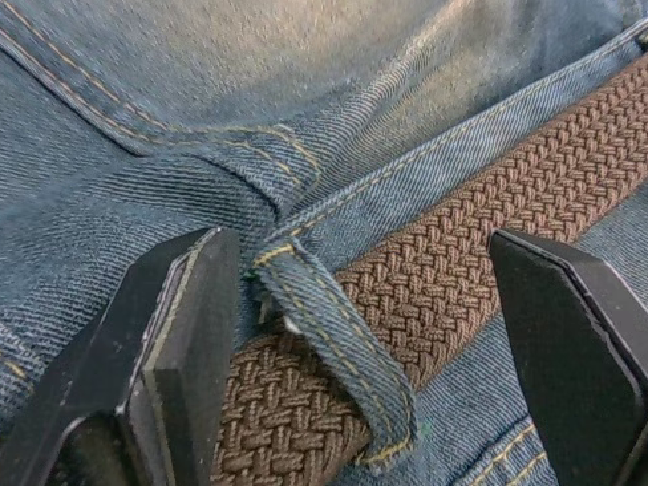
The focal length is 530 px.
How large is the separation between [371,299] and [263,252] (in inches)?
0.94

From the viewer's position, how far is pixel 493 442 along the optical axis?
12.3 cm

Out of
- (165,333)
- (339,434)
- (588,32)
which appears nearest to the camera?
(165,333)

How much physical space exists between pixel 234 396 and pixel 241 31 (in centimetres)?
11.4

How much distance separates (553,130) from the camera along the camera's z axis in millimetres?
140

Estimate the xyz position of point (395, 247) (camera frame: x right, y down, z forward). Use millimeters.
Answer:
(16, 1, 115)

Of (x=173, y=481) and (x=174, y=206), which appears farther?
(x=174, y=206)

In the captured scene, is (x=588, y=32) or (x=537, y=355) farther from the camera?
(x=588, y=32)

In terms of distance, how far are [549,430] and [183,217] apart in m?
0.07

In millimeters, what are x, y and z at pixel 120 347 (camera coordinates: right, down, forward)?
(-23, 12, 61)

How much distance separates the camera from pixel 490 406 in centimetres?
12.7

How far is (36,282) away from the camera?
8.6cm

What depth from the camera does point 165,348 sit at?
6.2cm

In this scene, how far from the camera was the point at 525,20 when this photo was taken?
180 millimetres

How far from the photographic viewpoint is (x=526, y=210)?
0.413ft

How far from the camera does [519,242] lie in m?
0.09

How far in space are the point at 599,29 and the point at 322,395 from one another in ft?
0.56

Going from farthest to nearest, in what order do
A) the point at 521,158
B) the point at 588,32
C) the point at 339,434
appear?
the point at 588,32 > the point at 521,158 > the point at 339,434

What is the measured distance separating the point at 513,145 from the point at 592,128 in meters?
0.03

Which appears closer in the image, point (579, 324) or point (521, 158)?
point (579, 324)

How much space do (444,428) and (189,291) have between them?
7.9 centimetres

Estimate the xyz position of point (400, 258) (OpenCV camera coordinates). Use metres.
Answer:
(0.017, 0.003, 0.114)

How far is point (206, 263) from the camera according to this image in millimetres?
75
